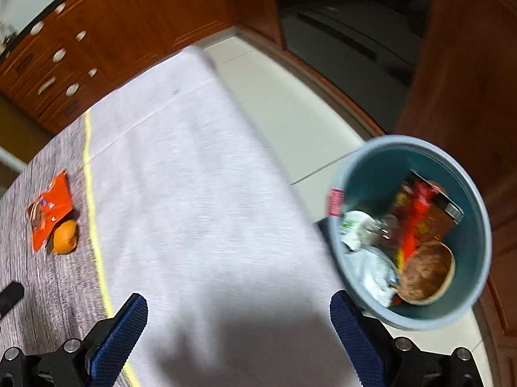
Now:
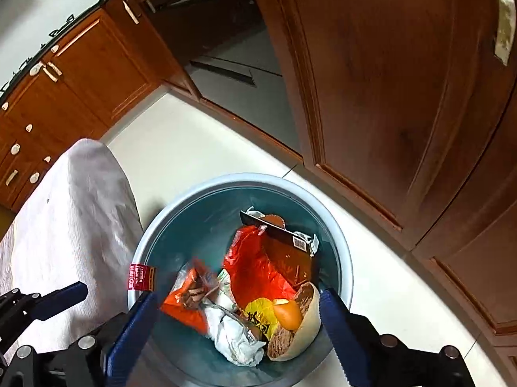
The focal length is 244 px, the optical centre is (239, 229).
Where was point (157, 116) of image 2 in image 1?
[223, 55]
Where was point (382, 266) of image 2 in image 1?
hidden
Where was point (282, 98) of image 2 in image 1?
[400, 83]
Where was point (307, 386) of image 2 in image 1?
hidden
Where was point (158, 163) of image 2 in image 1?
hidden
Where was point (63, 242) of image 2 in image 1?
[239, 141]
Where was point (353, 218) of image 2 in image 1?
hidden
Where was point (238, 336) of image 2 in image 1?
[381, 279]
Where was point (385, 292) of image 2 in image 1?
hidden
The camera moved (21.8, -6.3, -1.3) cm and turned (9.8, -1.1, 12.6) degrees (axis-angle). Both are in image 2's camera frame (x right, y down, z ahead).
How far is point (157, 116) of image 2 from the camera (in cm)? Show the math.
Same point in image 1: (223, 55)
Lens distortion: too large to triangulate
Estimated depth ≈ 120.8 cm
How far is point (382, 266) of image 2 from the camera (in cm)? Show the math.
Same point in image 1: hidden, so can't triangulate
Estimated depth ≈ 54.7 cm
